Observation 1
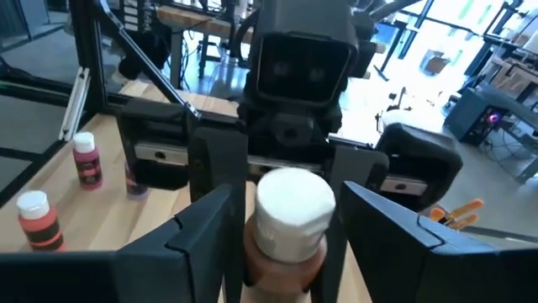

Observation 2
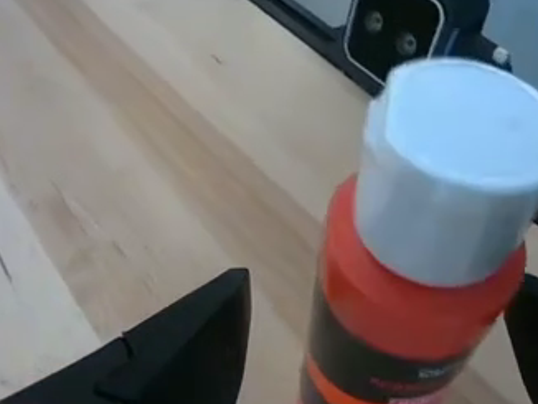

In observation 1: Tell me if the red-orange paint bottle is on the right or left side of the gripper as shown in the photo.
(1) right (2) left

2

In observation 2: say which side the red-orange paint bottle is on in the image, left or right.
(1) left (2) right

2

